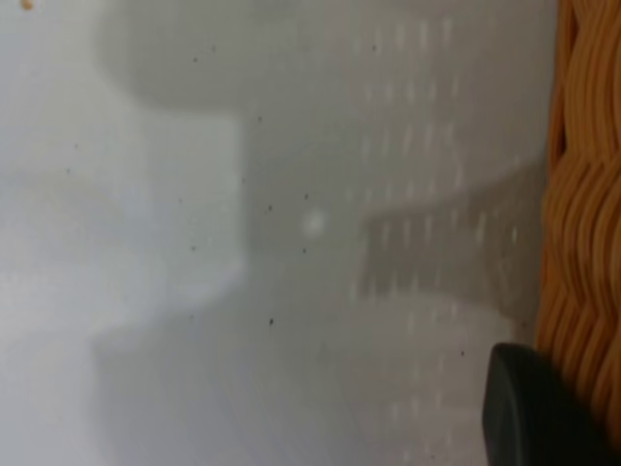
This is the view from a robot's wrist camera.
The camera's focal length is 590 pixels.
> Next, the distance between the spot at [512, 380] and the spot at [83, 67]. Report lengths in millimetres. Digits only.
113
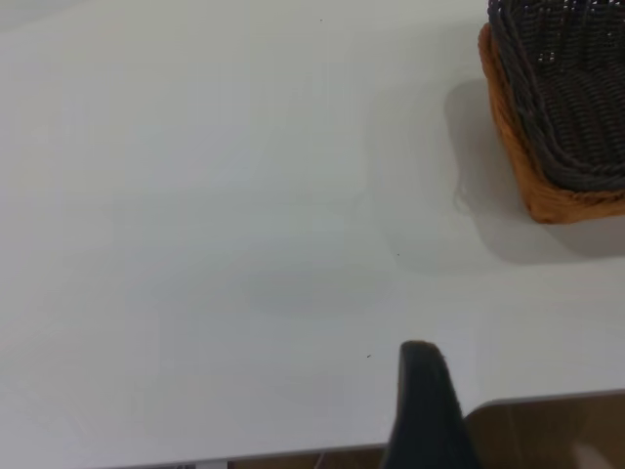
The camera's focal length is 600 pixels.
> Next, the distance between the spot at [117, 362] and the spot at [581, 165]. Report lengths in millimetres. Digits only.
374
